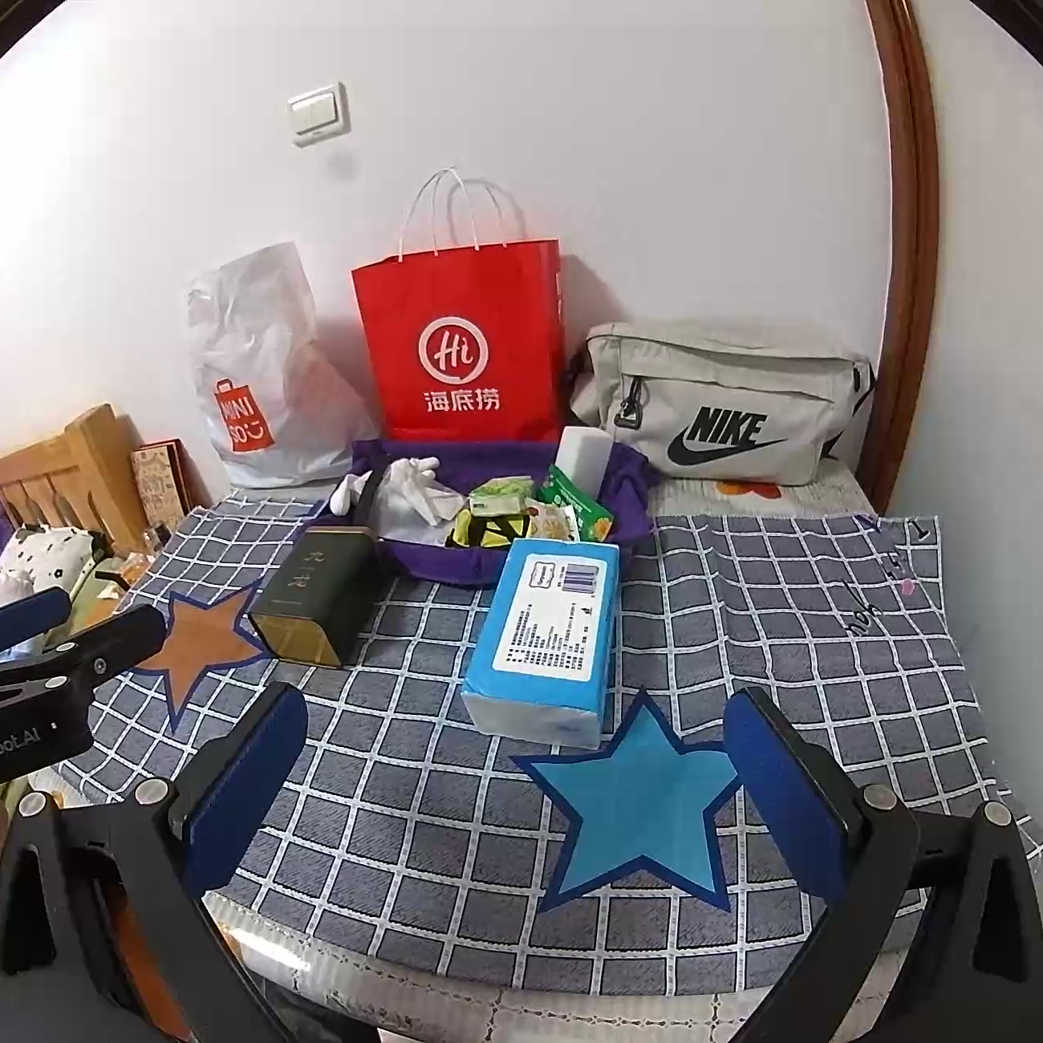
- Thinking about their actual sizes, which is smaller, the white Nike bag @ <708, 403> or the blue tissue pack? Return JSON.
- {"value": "blue tissue pack"}
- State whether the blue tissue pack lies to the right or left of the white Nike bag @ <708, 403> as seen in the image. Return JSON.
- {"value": "left"}
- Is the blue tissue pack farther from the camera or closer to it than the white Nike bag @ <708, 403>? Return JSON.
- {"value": "closer"}
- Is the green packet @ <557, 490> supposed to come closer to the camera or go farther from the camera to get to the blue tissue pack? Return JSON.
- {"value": "closer"}
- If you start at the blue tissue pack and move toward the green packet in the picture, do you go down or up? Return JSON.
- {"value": "up"}
